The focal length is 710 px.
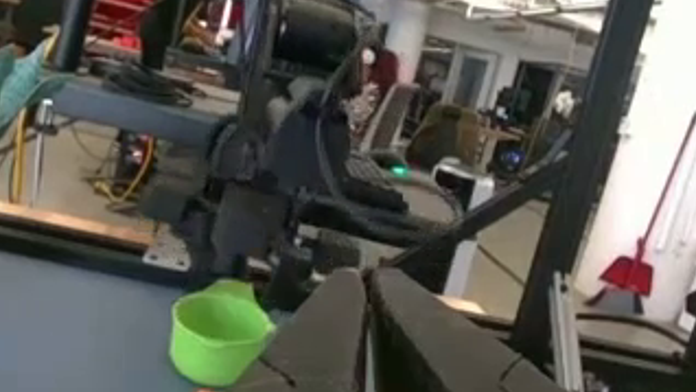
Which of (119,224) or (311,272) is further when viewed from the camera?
(119,224)

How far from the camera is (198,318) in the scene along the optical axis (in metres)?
0.617

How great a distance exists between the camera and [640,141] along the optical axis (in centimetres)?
427.3

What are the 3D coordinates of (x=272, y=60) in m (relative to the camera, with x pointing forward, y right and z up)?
(0.565, -0.061, 0.109)

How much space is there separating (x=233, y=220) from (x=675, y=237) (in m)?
4.308

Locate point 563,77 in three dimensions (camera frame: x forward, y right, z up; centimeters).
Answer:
(517.9, 154.1, 85.3)

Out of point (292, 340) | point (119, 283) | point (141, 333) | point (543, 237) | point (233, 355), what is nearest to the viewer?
point (292, 340)

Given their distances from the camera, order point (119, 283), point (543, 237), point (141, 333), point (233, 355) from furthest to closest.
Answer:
1. point (543, 237)
2. point (119, 283)
3. point (141, 333)
4. point (233, 355)

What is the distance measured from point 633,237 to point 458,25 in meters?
1.992

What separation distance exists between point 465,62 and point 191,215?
197.33 inches

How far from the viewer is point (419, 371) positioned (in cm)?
7.8

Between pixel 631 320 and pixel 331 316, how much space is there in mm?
1007

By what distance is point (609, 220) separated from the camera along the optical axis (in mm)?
4480

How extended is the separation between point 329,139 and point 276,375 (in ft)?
1.500

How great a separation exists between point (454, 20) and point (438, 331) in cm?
544.2

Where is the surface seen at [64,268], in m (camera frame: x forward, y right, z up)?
(0.728, -0.298, -0.076)

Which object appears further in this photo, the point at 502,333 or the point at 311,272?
the point at 502,333

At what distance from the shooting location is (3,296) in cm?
62.6

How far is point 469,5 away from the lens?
5.220 meters

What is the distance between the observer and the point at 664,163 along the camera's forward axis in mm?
4257

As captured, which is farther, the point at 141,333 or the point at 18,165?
the point at 18,165

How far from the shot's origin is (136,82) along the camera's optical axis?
46.05 inches

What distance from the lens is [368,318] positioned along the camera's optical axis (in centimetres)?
9.1
